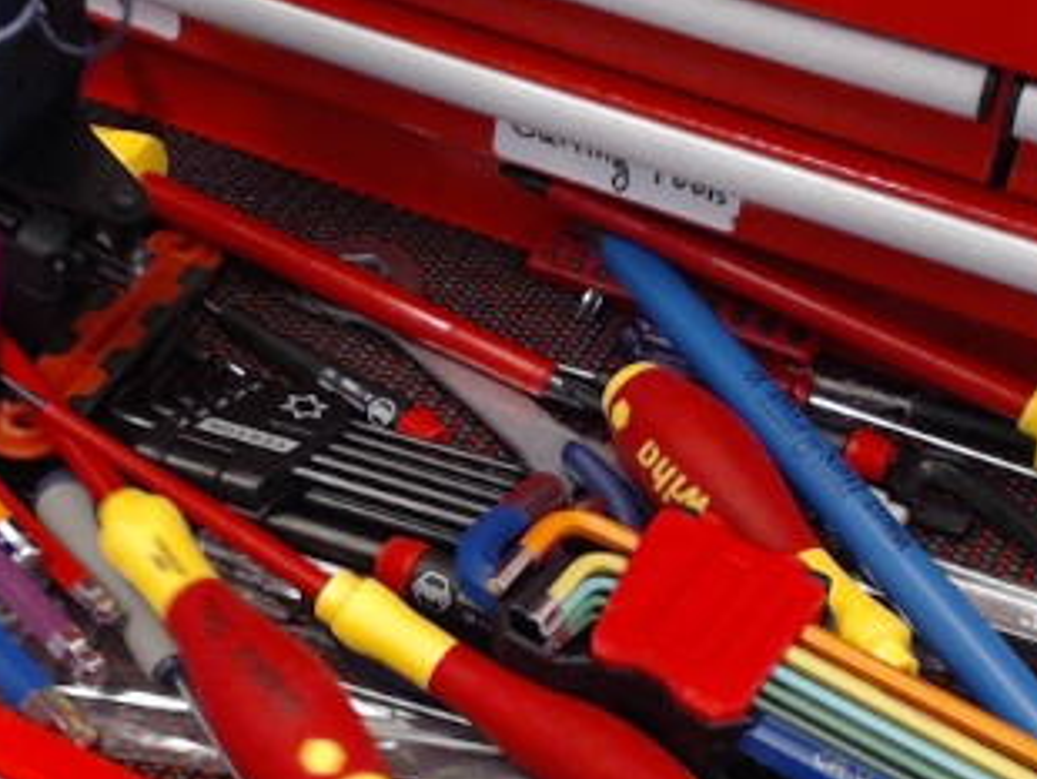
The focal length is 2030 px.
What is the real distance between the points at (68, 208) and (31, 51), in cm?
3.7
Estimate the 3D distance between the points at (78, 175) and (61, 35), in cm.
3.3
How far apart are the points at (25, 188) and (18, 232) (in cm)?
2.7
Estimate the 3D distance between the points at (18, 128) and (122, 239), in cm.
3.5
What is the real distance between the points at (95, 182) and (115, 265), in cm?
2.2
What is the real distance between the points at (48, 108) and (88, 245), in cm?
3.4
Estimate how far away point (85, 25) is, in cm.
48.7
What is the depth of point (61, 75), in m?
0.49
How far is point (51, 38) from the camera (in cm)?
47.4
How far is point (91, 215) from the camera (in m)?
0.48
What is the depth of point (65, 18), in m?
0.47
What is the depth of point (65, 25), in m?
0.48
